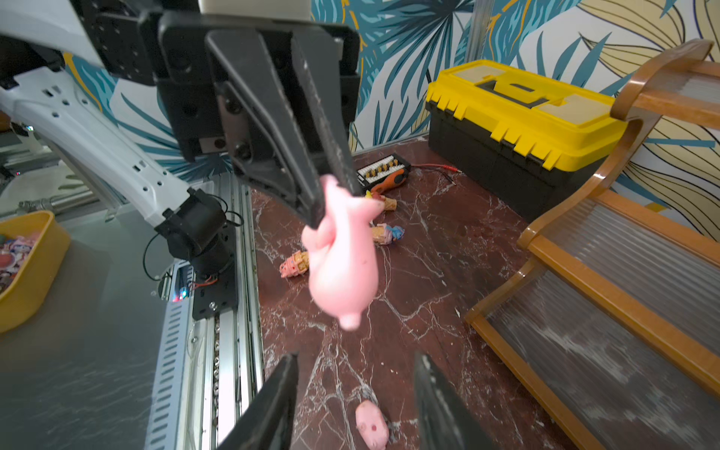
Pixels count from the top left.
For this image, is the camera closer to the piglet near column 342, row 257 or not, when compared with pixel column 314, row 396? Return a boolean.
true

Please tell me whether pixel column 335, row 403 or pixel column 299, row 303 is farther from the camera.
pixel column 299, row 303

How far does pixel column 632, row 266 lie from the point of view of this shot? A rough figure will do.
about 0.25 meters

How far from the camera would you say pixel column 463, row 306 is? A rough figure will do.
about 0.40 meters

